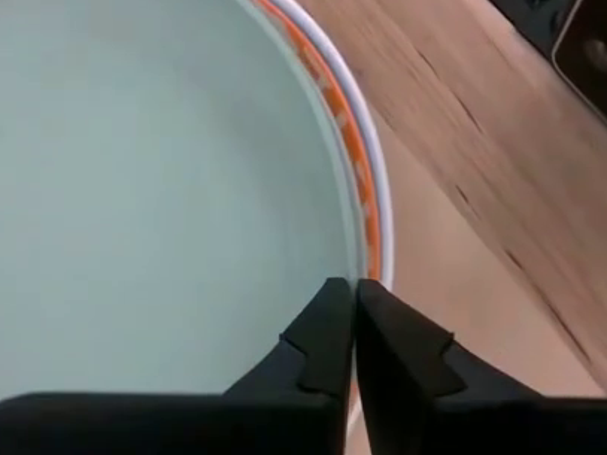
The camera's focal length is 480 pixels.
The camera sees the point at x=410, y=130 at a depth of 157 millimeters.
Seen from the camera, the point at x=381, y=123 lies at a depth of 160 millimeters.
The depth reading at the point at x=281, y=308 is 135 millimeters.
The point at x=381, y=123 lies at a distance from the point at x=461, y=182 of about 33 millimeters.
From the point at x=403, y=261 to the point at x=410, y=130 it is 43 millimeters.
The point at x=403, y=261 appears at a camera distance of 154 millimeters.
